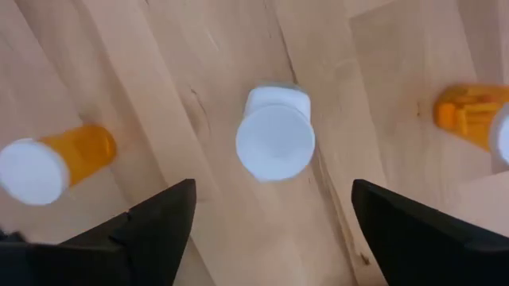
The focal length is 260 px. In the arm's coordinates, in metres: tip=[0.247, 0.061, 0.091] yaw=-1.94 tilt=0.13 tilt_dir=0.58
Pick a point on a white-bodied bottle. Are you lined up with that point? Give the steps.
White-bodied bottle: at (274, 137)
Where the gripper would land: (278, 169)
Gap right in the picture: about -0.002 m
Gap up in the picture: about 0.016 m
Picture right, in the arm's axes = (cos(yaw), sin(yaw)) = (cos(-1.94), sin(-1.94)) = (-0.361, -0.933)
Picture up, in the arm's axes = (-sin(yaw), cos(yaw)) = (0.933, -0.361)
Move = gap right * picture right + gap up * picture up = -0.002 * (-0.361, -0.933) + 0.016 * (0.933, -0.361) = (0.016, -0.004) m
Goal = tip + move = (0.247, 0.061) + (0.016, -0.004) = (0.263, 0.057) m
Length of the move = sqrt(0.016^2 + (-0.004)^2) = 0.016 m
Lined up (within 0.02 m)? 0.016 < 0.02, so yes
